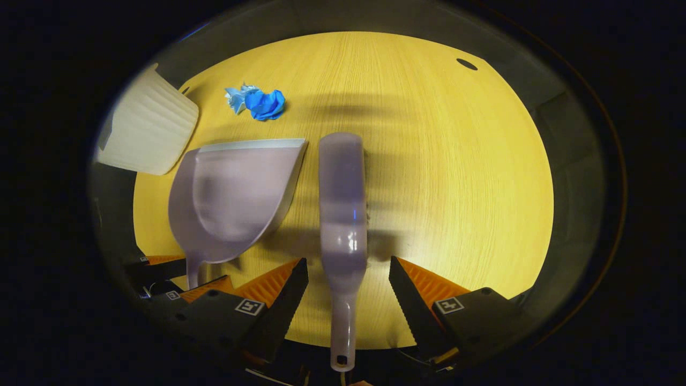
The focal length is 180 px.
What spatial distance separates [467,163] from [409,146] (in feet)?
0.251

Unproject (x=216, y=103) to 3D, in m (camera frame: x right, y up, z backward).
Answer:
(-0.258, 0.216, -0.221)

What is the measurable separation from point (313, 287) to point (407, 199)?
148mm

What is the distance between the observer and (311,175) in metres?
0.180

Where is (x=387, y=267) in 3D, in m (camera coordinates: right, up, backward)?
(0.045, -0.082, -0.159)

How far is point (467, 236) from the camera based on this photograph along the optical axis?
0.152 meters

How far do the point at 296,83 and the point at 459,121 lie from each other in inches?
9.53

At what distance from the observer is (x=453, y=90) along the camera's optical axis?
0.565 feet

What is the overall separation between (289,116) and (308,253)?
191 millimetres

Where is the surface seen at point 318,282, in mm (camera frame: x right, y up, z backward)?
(-29, -106, -164)

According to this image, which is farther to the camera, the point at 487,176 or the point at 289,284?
the point at 487,176

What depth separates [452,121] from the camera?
0.169m

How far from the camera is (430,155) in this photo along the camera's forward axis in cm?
16.8

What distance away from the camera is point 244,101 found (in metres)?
0.189

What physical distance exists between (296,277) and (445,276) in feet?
0.518

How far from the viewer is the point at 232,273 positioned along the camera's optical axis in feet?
0.577

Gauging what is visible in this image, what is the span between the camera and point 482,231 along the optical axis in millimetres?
150

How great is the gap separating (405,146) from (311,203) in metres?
0.124

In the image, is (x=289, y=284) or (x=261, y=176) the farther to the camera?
(x=261, y=176)

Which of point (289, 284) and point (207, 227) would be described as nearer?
point (289, 284)

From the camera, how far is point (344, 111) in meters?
0.185
